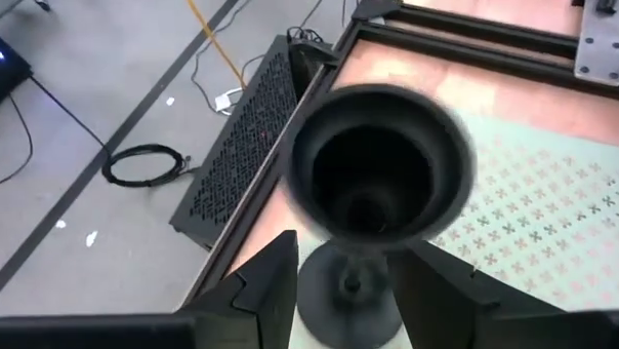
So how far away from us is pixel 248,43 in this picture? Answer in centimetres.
I'd estimate 177.0 cm.
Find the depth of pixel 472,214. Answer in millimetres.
The depth is 228 mm.
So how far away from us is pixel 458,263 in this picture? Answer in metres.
0.077 m from the camera.
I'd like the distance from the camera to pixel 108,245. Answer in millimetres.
About 1312 mm from the camera.
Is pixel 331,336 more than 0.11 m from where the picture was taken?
Yes.
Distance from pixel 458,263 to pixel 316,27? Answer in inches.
Looks like 72.8 in.
